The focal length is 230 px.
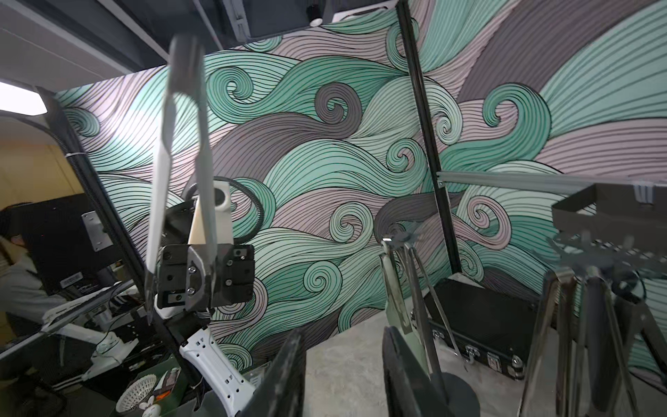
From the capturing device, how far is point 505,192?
2.150ft

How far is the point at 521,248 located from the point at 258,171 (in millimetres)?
815

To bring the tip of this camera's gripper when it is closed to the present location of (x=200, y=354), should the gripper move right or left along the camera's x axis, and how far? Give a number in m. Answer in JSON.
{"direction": "left", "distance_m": 0.291}

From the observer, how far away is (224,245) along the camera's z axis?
283 mm

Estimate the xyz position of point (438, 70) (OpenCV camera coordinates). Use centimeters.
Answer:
(31.8, -40.5, 75.0)

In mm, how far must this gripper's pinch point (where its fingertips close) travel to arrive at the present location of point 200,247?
237

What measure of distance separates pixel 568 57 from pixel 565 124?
0.11 m

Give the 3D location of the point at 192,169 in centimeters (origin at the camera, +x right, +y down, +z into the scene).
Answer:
(-45.0, -10.6, 71.5)

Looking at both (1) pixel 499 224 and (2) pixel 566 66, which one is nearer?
(2) pixel 566 66

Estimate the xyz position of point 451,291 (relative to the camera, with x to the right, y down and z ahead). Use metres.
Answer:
(0.386, 0.273, 0.809)

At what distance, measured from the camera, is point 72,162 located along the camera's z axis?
0.61 meters

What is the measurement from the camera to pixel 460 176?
775mm

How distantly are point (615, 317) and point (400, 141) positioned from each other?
732mm

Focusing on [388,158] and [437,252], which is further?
[437,252]

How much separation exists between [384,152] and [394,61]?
296 mm

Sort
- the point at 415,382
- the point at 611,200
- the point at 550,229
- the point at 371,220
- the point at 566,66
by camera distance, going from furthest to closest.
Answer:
the point at 371,220
the point at 550,229
the point at 566,66
the point at 611,200
the point at 415,382

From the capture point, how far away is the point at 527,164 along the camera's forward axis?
569mm

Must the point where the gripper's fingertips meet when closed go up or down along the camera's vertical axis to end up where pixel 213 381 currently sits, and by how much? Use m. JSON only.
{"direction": "down", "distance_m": 0.293}

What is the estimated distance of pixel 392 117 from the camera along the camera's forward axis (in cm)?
85.5

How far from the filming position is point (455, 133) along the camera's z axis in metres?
0.76

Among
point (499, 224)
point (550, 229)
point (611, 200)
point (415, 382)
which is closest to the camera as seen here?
point (415, 382)

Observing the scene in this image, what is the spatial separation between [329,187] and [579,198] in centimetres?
62.5

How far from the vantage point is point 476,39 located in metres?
0.60

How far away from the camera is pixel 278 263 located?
2.701ft

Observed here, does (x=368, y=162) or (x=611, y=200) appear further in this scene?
(x=368, y=162)

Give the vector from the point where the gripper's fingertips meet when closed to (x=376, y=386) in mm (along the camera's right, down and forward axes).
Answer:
(97, 401, 535)

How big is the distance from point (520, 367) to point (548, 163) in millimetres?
426
